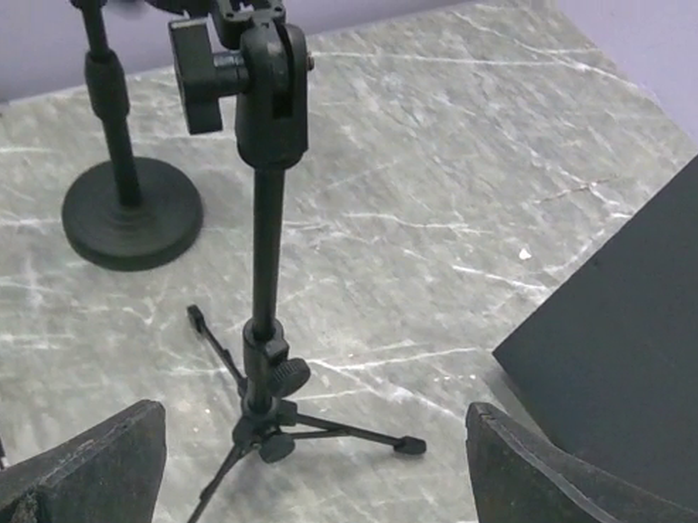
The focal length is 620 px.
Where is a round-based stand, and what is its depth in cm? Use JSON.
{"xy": [128, 237], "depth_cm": 47.3}
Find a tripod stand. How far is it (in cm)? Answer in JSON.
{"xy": [261, 71], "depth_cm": 16.3}
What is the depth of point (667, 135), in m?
0.645
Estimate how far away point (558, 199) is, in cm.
57.7
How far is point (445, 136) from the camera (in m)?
0.599
